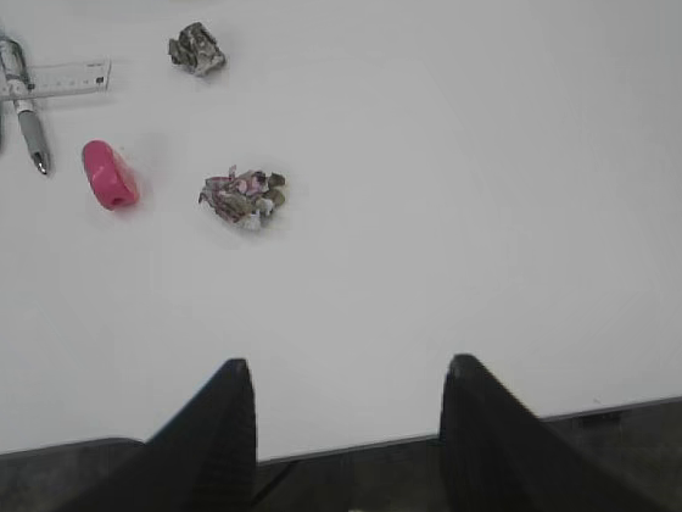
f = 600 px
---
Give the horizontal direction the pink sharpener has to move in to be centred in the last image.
right
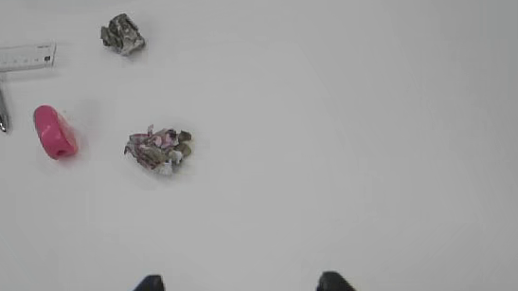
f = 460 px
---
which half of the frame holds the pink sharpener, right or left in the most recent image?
left
